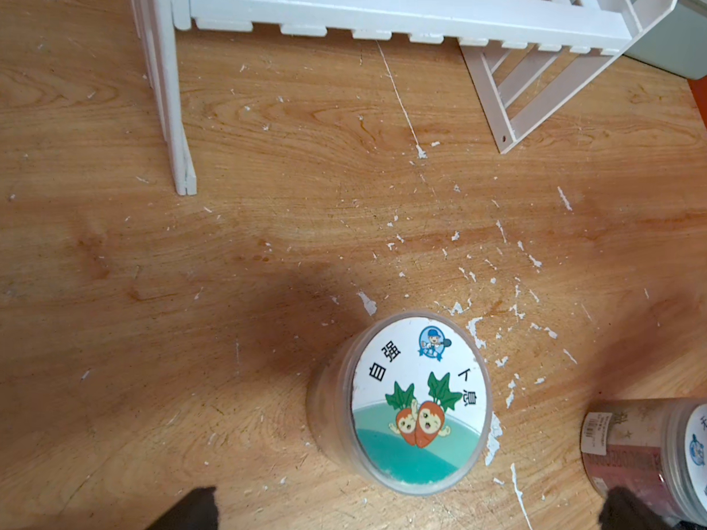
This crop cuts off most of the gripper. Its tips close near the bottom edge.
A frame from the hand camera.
Measure how far the carrot-lidded seed container at pixel (421, 405) is from the gripper's fingertips. Answer in a sentence.
Answer:
The carrot-lidded seed container at pixel (421, 405) sits 9.5 cm from the gripper's fingertips.
